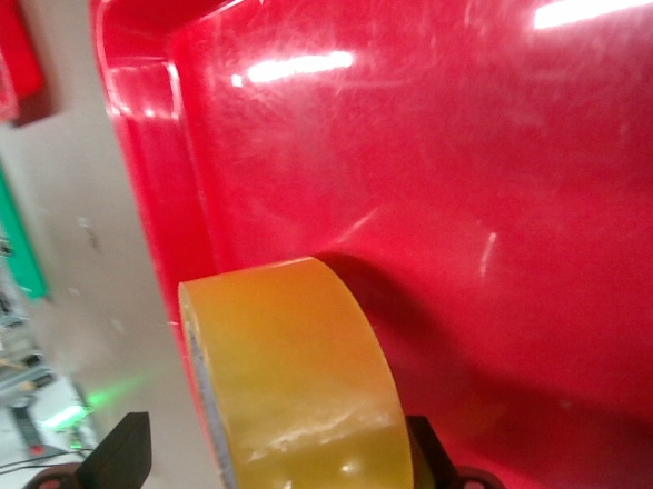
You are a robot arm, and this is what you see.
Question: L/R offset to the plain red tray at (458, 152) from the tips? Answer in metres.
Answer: right: 0.05 m

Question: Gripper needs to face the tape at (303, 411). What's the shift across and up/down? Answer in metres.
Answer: right: 0.01 m, then up: 0.03 m

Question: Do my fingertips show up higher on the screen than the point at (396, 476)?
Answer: yes

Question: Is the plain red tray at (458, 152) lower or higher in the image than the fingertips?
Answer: higher

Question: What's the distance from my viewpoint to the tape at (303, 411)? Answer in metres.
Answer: approx. 0.11 m

